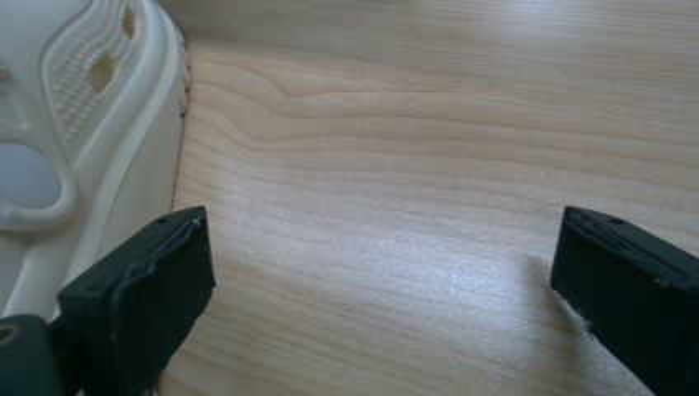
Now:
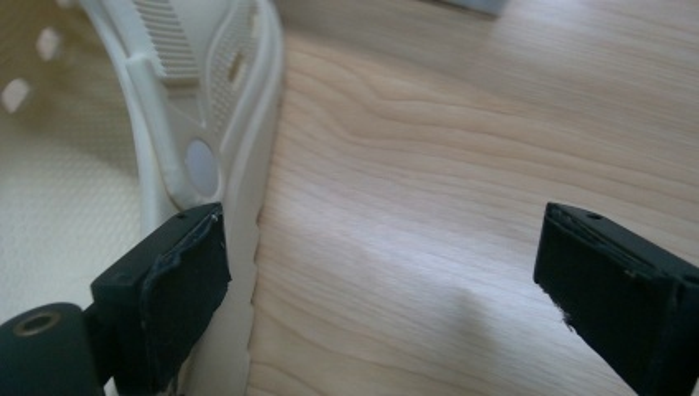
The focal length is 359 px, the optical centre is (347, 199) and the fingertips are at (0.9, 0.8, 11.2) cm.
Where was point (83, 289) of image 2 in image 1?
out of view
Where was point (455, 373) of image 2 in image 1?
out of view
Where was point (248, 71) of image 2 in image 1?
[124, 76]
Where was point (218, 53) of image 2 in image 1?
[65, 53]
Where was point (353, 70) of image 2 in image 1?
[259, 71]
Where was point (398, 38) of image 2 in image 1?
[308, 31]
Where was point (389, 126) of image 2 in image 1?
[297, 124]
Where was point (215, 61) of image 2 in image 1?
[59, 61]
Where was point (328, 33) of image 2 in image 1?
[234, 38]
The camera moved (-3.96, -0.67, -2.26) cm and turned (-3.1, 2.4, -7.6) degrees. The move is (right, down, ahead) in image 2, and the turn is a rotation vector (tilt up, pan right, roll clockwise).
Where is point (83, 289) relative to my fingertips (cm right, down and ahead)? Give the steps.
Same point in image 1: out of view, so can't triangulate
Estimated depth ≈ 14.0 cm
Right of the camera = (x - centre x) · depth / focal length = (83 - 347) · 14.0 / 359 = -10.3 cm
Down from the camera = (y - centre y) · depth / focal length = (289 - 199) · 14.0 / 359 = 3.5 cm
From the fingertips = (right, down, depth) - fingertips = (-10.3, 3.5, 14.0) - (0.9, 0.8, 11.2) = (-11.2, 2.7, 2.8) cm
Between the fingers? no
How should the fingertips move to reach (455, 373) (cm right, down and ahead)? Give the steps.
Same point in image 1: out of view, so can't triangulate
Estimated depth ≈ 12.2 cm
Right of the camera = (x - centre x) · depth / focal length = (455 - 347) · 12.2 / 359 = 3.7 cm
Down from the camera = (y - centre y) · depth / focal length = (373 - 199) · 12.2 / 359 = 5.9 cm
From the fingertips = (right, down, depth) - fingertips = (3.7, 5.9, 12.2) - (0.9, 0.8, 11.2) = (2.8, 5.1, 1.0) cm
Between the fingers? no
